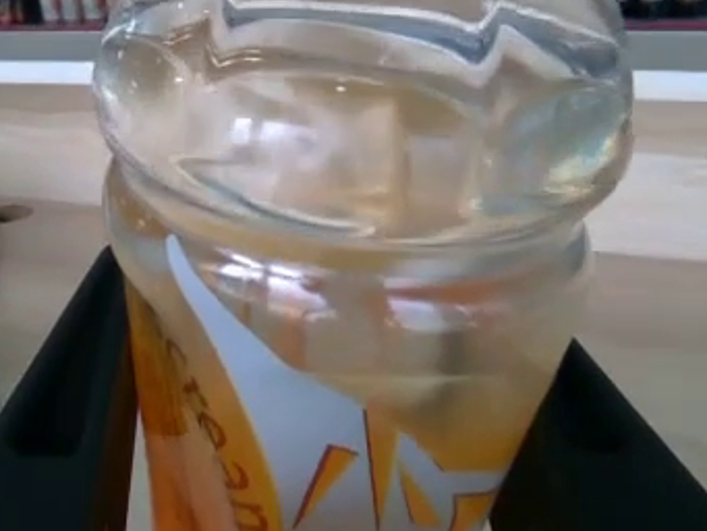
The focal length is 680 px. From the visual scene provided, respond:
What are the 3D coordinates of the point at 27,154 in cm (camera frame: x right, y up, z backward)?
(-33.6, 11.5, -65.2)

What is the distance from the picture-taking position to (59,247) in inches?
23.63

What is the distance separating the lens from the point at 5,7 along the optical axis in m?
1.799

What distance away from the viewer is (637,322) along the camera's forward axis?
1.626 ft

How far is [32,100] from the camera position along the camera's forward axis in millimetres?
621

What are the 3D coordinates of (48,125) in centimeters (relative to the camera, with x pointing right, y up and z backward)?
(-30.3, 14.0, -63.1)

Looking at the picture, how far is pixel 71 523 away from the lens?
6.4 cm

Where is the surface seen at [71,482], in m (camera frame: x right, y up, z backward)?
(-0.031, -0.024, -0.069)

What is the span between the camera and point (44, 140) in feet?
2.100

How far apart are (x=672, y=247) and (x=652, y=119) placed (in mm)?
106

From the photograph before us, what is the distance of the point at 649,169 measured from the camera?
0.529 m

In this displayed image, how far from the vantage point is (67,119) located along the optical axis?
62.3 centimetres

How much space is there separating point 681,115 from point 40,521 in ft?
1.724

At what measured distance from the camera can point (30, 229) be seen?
636 millimetres
